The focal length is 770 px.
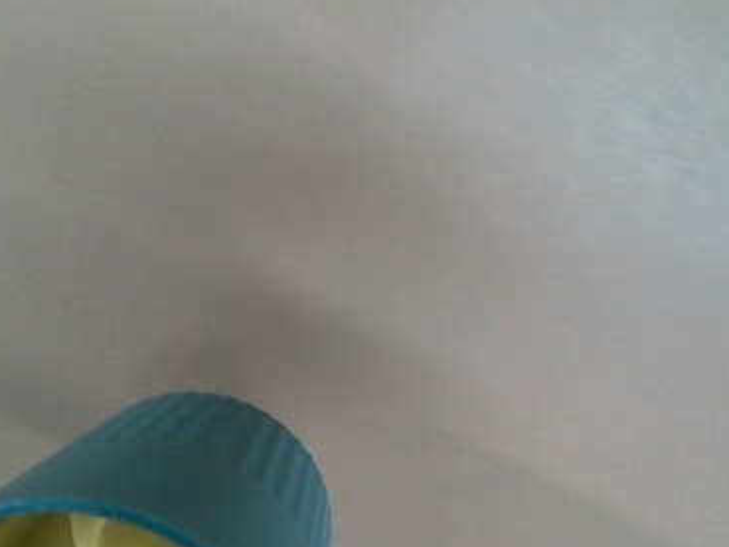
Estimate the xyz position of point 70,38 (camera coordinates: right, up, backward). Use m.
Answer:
(-0.104, 0.082, -0.277)

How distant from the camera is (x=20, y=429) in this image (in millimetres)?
307

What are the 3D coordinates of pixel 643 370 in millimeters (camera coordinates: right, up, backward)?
(98, -34, -268)

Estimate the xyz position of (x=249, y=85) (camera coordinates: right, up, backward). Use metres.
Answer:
(-0.040, 0.064, -0.271)

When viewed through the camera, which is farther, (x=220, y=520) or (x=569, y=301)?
(x=569, y=301)

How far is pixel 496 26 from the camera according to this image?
257 mm

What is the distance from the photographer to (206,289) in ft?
0.937

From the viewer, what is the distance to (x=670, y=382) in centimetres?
26.7

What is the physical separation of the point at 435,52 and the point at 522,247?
71mm

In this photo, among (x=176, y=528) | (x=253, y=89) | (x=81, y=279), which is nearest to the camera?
(x=176, y=528)

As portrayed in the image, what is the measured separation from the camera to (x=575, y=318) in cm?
26.9

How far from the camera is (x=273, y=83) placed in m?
0.270

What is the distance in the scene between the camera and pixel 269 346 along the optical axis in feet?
0.938

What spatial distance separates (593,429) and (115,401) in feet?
0.603

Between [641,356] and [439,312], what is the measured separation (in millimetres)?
72

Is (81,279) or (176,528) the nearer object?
(176,528)

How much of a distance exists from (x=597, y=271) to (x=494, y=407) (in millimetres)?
61

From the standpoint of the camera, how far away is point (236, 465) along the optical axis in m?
0.159

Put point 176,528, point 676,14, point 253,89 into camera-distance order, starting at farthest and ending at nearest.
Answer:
point 253,89, point 676,14, point 176,528

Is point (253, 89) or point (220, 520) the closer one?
point (220, 520)

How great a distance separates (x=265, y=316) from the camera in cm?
28.4

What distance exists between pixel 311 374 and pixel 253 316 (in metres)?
0.030

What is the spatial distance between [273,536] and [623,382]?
6.58 inches
